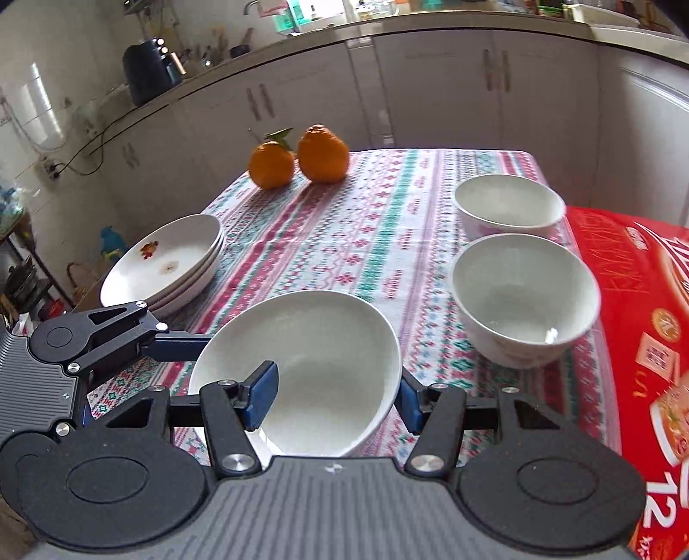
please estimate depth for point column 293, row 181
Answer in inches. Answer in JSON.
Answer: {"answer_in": 21}
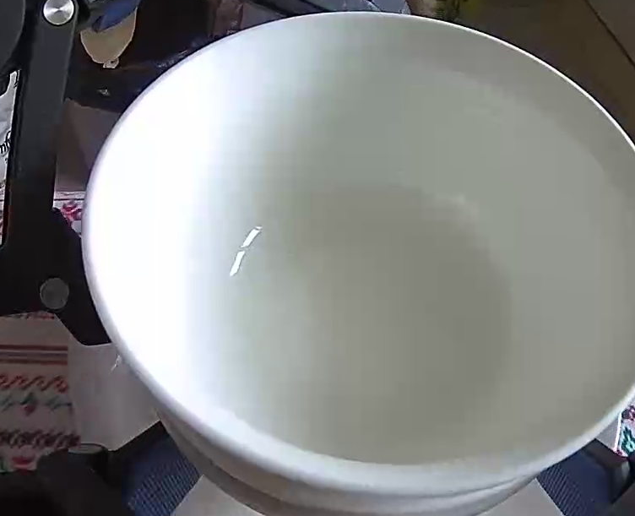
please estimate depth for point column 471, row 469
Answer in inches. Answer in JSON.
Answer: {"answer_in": 3}
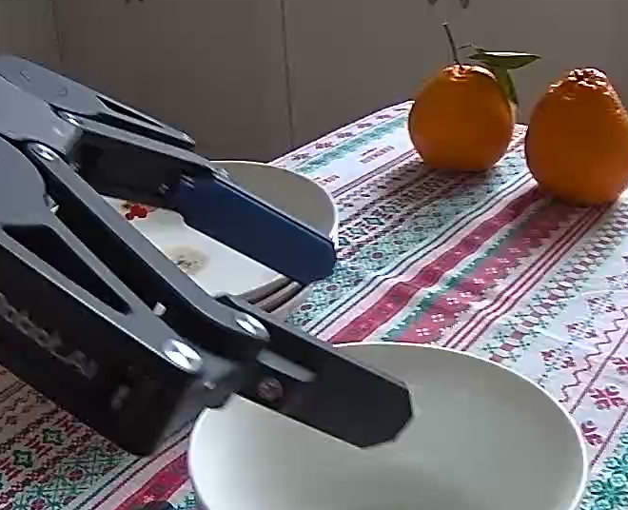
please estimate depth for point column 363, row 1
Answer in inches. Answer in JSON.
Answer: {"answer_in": 50}
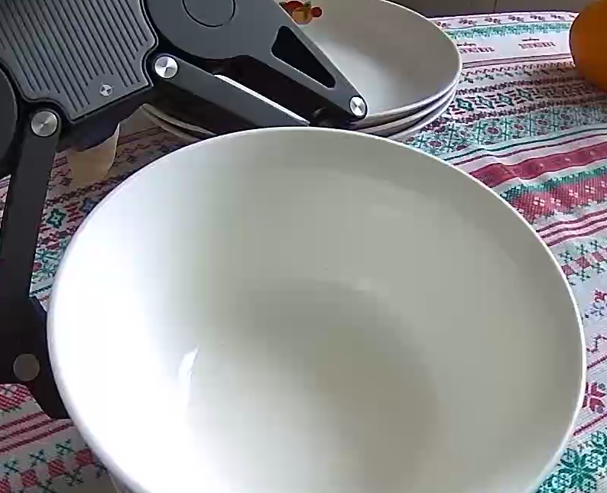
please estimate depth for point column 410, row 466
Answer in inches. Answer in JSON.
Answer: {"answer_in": 5}
